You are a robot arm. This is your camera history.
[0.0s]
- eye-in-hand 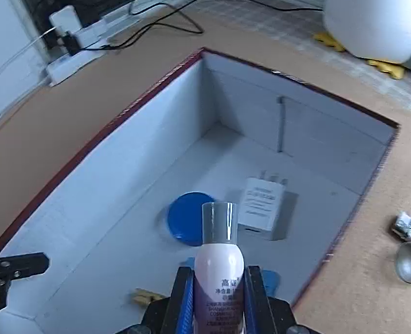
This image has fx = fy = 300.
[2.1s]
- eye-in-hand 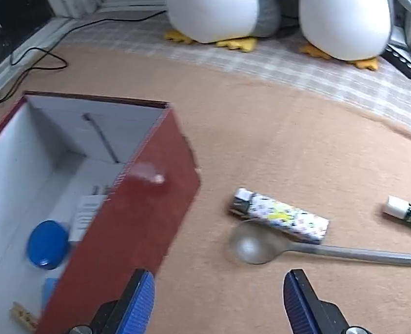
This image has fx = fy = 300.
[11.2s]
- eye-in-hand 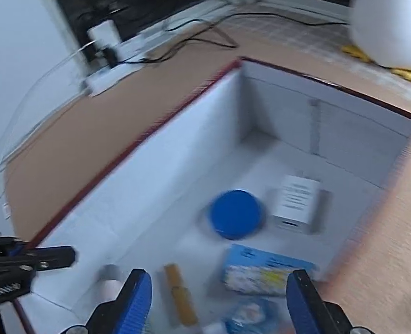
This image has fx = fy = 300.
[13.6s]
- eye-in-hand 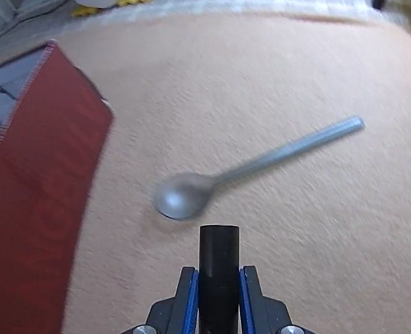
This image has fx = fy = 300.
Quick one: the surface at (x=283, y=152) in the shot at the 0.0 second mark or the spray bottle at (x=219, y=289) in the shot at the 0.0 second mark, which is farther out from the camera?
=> The surface at (x=283, y=152) in the shot at the 0.0 second mark
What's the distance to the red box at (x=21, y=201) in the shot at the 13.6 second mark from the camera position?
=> ~171 mm
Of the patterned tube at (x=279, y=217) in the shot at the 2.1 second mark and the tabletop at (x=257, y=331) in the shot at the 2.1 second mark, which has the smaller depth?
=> The tabletop
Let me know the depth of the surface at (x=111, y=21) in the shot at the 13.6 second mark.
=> ~385 mm
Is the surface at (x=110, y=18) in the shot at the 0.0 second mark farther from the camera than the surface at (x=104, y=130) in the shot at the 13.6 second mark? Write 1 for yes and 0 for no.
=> 1
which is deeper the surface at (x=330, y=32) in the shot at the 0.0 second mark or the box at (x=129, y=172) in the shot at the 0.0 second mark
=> The surface at (x=330, y=32) in the shot at the 0.0 second mark
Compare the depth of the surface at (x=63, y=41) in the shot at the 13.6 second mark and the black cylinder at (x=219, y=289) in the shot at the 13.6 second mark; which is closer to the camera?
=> The black cylinder at (x=219, y=289) in the shot at the 13.6 second mark
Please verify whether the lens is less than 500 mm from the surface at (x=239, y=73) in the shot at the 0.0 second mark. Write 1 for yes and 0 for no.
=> 1
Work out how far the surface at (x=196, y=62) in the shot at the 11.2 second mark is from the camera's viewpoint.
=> ~524 mm
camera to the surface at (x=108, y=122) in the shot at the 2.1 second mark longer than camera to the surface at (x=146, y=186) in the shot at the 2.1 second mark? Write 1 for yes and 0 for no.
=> 1
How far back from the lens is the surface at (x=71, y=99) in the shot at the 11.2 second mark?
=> ~557 mm
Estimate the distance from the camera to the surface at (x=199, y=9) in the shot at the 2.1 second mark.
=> ~372 mm
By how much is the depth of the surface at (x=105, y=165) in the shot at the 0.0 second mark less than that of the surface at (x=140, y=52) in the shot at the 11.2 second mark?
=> 317 mm
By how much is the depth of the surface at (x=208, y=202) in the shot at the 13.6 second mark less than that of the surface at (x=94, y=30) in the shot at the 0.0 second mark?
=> 287 mm
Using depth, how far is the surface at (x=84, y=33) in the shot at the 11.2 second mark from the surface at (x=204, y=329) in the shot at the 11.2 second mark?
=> ~555 mm
